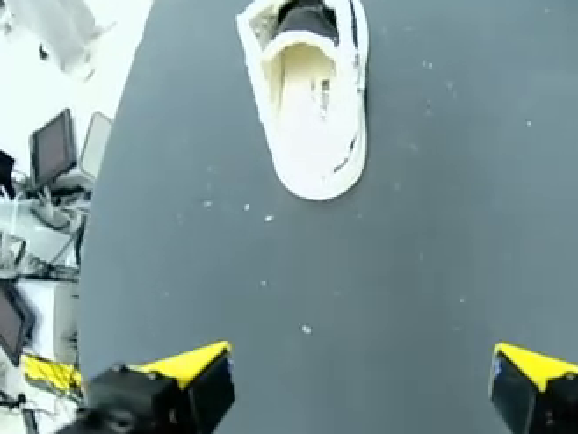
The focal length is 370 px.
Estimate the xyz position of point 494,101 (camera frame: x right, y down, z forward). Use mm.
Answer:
(192, -112, 300)

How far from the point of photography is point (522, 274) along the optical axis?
25.1 cm

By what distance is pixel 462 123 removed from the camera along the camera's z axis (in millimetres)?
301

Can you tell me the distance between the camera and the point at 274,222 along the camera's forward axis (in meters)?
0.314

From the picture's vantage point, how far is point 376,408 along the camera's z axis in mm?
250

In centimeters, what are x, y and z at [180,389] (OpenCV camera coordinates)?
(-2.6, 3.8, 7.5)

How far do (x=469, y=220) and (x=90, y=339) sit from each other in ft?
1.243

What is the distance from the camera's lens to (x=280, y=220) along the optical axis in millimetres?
314

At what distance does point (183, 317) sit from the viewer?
30.9 cm

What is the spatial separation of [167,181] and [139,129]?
8.7 cm

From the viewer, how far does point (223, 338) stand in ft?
0.968

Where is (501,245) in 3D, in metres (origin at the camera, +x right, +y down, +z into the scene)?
(0.170, 0.024, 0.263)

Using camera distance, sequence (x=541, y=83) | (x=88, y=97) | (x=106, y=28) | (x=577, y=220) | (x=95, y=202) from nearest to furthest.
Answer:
(x=577, y=220)
(x=541, y=83)
(x=95, y=202)
(x=88, y=97)
(x=106, y=28)

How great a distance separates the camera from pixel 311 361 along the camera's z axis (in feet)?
0.896

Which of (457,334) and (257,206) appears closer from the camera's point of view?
(457,334)

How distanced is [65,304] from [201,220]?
0.872 m

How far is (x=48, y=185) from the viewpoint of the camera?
1006 millimetres

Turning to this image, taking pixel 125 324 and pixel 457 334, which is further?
pixel 125 324

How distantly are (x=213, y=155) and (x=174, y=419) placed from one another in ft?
0.994

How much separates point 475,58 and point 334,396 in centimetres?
34.5

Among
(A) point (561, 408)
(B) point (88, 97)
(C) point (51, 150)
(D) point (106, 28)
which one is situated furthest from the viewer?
(D) point (106, 28)

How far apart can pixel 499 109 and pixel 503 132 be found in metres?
0.026
